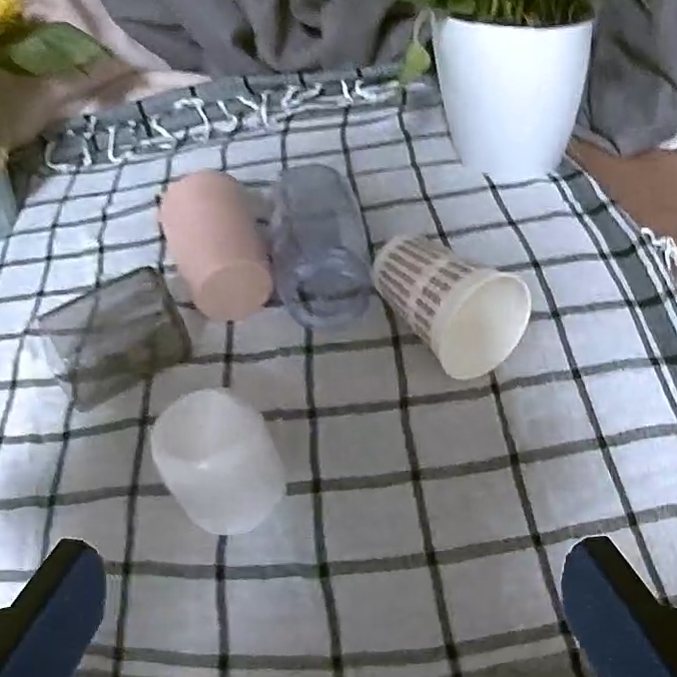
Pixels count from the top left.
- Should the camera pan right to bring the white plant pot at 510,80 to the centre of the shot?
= yes
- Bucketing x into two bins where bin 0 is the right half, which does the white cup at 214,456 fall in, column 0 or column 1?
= column 1
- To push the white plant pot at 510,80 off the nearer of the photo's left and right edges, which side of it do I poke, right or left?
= left
